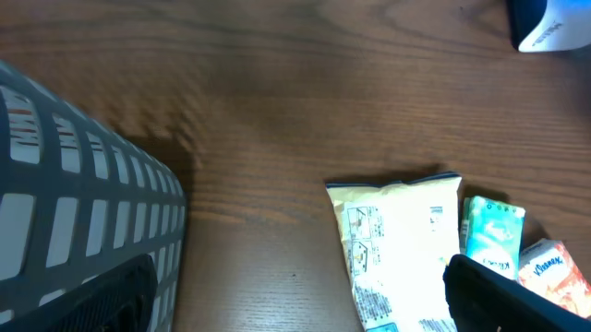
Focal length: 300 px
Prompt: Because of the small orange-and-white snack packet at column 550, row 276, which side of the frame is the risky lane, right or left?
Response: Right

Prompt: Trimming the image upward from its lower edge, which of the teal packet at column 493, row 219 or the small orange-and-white snack packet at column 550, row 276 is the last to be trimmed off?
Response: The teal packet

